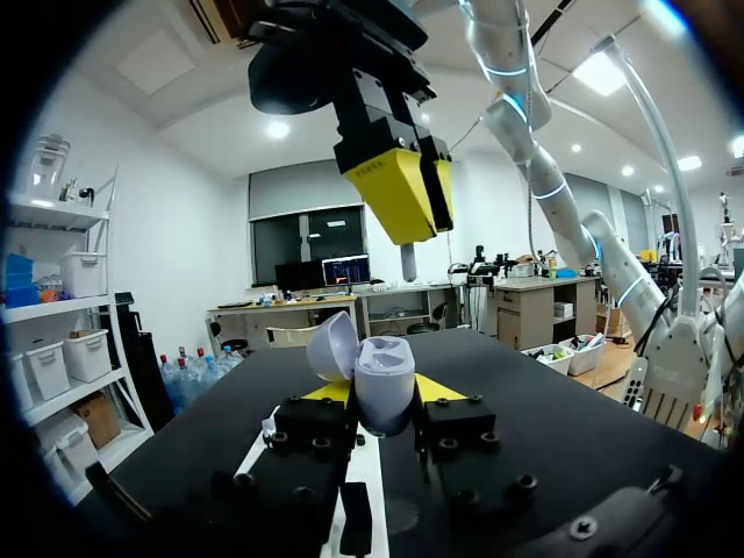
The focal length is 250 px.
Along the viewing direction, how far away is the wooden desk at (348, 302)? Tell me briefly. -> About 219.8 centimeters from the camera.
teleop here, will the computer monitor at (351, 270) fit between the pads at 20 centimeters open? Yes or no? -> No.
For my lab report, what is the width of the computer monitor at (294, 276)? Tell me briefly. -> 30.9 centimeters or so.
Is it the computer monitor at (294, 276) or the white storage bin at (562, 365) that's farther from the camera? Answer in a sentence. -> The farther one is the computer monitor.
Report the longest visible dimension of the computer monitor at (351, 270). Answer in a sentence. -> I make the computer monitor at (351, 270) about 50.1 centimeters.
